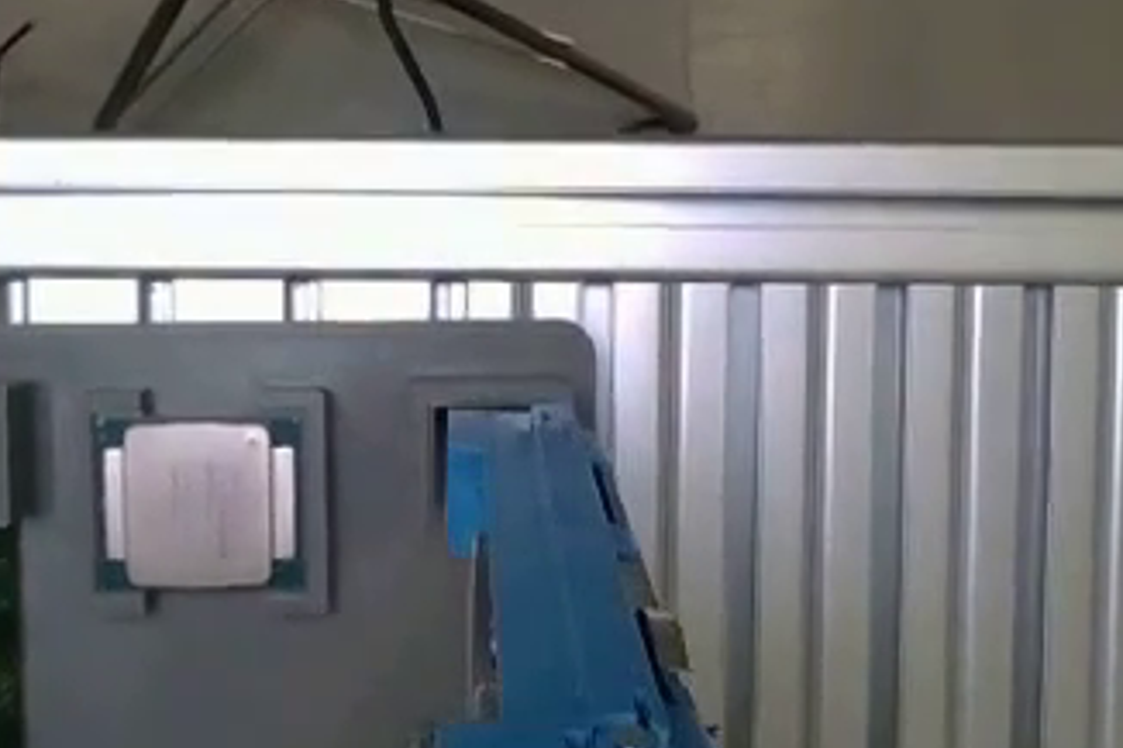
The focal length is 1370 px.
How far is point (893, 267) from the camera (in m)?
0.377
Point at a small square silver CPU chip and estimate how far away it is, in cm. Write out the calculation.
Pixel: (191, 484)
Opposite edges: (189, 422), (189, 587)
Span in the image = 587 - 422 = 165 px
Physical span ≈ 4.3 cm
Depth = focal length × physical span / span in the image = 1370 × 4.3 / 165 = 35.7 cm
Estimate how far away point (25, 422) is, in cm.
36.3
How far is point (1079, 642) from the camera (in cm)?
37.6
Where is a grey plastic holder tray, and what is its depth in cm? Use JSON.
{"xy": [222, 735], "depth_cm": 36.4}
